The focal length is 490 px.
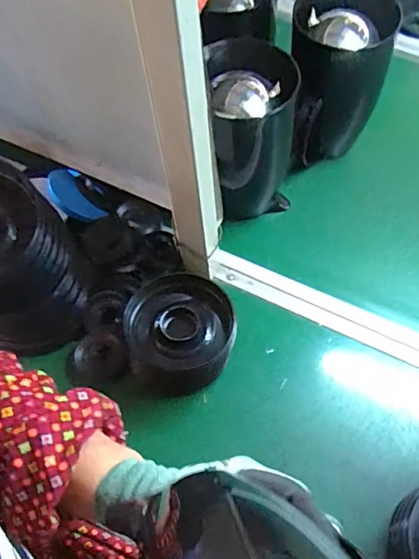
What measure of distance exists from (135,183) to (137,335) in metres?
0.217

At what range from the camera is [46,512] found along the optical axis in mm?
330

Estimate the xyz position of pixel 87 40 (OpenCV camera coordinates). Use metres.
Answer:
(-0.118, -0.230, 0.555)

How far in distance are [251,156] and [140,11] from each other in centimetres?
22.3

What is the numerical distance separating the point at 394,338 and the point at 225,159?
31.6 cm

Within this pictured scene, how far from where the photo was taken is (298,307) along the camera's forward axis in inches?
25.23

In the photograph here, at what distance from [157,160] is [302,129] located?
8.22 inches

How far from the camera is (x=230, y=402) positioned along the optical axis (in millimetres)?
577

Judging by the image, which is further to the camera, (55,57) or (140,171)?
(140,171)

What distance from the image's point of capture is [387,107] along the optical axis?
83.4 cm

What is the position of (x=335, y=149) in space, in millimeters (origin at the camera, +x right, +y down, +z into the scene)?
(190, -187, 764)

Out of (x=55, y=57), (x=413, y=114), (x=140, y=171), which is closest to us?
(x=55, y=57)

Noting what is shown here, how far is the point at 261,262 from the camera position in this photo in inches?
26.81

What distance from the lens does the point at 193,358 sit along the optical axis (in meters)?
0.542

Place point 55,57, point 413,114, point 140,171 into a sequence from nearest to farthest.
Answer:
point 55,57
point 140,171
point 413,114

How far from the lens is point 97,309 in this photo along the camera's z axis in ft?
2.008

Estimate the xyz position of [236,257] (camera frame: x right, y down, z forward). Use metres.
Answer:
(0.039, -0.026, 0.682)

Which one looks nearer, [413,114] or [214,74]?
[214,74]

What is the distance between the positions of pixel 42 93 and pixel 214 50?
0.705 ft

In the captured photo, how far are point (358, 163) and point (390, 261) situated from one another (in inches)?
7.02

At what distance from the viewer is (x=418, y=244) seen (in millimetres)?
699

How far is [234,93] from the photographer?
2.036 ft

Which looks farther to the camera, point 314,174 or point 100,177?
point 314,174
